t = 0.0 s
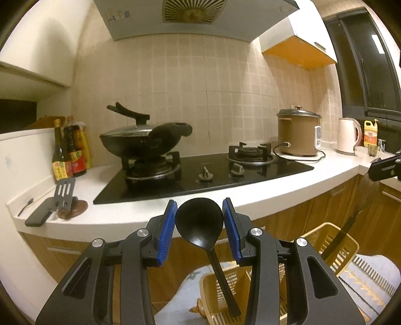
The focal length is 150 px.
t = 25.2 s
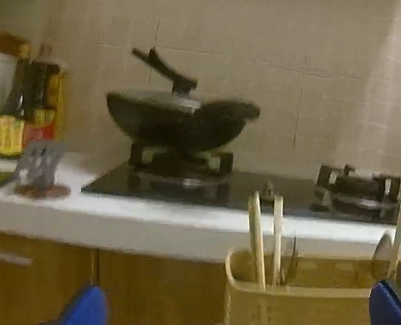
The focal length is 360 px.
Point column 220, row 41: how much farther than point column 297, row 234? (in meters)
About 0.536 m

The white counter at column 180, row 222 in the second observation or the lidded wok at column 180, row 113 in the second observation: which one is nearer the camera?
The white counter

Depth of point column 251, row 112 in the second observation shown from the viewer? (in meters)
About 0.464 m

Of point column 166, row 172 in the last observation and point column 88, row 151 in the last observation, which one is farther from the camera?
Point column 88, row 151 in the last observation

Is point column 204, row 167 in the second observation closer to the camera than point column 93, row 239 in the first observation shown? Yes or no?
No

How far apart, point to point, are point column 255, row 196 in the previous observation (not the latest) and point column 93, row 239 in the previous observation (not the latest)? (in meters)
About 0.372 m

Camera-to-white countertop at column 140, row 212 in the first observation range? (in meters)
About 0.286 m

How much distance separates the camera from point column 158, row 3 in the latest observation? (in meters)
About 0.985 m

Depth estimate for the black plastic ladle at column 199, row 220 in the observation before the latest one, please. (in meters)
About 0.117 m

